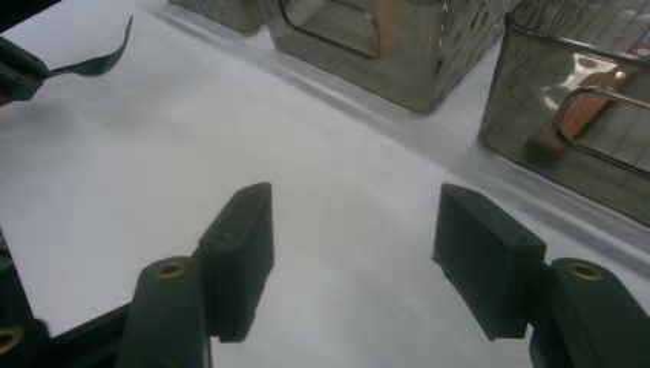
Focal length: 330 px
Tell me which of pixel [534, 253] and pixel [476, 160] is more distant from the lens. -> Pixel [476, 160] is more distant.
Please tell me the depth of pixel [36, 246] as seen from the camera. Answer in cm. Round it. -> It's about 22 cm away.
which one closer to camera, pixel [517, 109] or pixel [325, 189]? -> Pixel [517, 109] is closest.
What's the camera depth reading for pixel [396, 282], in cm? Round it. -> Close to 16 cm.
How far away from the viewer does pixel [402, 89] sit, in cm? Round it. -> Its depth is about 20 cm.
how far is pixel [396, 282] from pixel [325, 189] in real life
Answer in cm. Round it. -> It comes to 7 cm.
